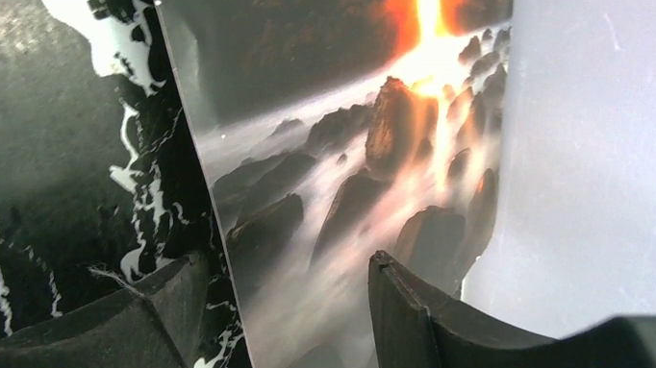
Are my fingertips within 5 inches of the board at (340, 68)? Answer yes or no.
yes
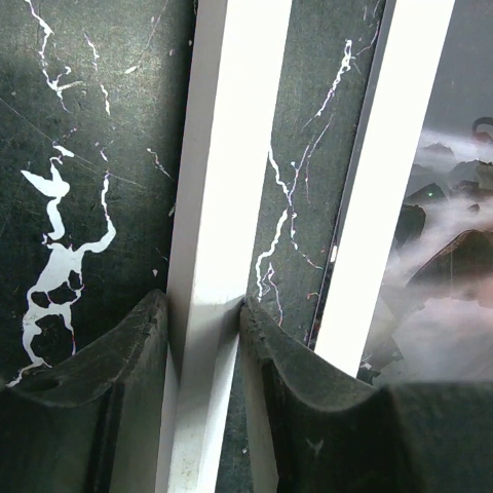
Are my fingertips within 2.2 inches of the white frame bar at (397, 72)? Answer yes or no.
no
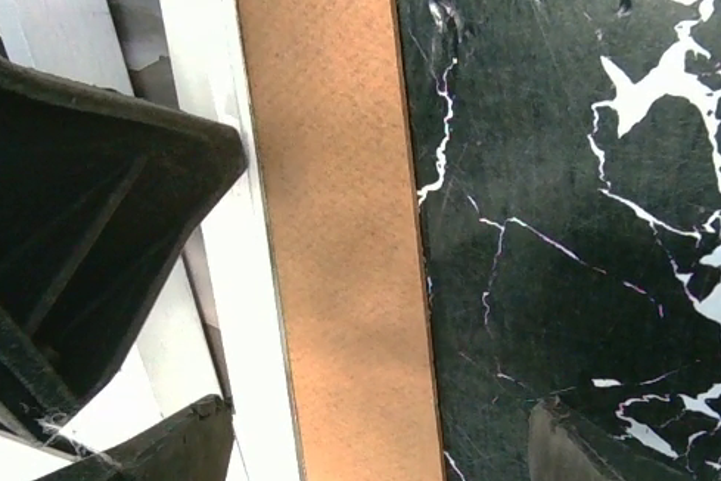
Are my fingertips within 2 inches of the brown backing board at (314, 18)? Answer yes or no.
no
